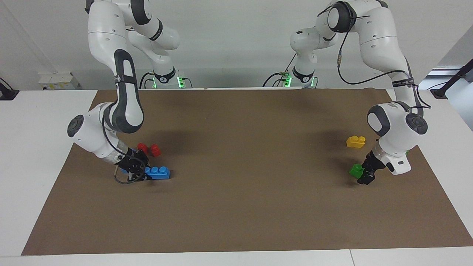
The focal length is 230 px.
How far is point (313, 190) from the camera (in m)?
0.918
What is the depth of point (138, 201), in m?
0.879
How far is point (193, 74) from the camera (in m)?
1.943
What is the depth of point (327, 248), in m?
0.789
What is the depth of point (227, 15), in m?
1.549
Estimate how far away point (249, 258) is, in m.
0.771
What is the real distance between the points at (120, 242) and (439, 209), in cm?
120.9
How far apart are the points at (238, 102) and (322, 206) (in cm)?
63.6
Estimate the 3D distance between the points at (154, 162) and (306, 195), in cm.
64.8
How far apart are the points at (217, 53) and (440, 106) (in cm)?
144.4
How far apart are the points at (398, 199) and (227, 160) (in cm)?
70.6
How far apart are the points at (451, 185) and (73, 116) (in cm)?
173.2
